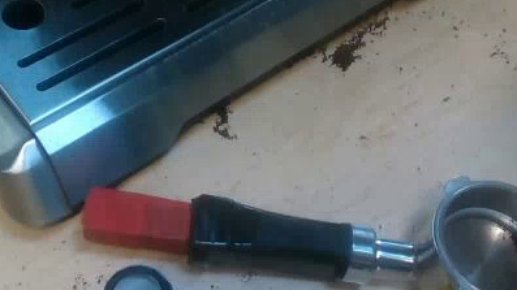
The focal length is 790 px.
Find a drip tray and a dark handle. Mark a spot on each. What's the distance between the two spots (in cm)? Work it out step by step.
Drip tray: at (115, 22), depth ≈ 36.1 cm
Dark handle: at (233, 234), depth ≈ 34.0 cm
Gap in the image plane ≈ 10.9 cm
Depth gap = 36.1 − 34.0 = 2.1 cm
Straight-line distance = √(gap in the image plane² + depth gap²) = √(10.9² + 2.1²) = 11.1 cm
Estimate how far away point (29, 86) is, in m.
0.34
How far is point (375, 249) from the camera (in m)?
0.35
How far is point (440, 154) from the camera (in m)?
0.40
